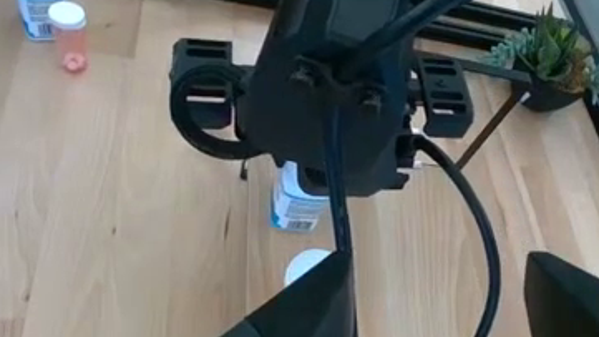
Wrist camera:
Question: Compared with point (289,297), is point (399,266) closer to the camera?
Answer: nope

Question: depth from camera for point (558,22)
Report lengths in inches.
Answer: about 23.6 in

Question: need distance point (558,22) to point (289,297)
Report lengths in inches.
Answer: about 24.7 in

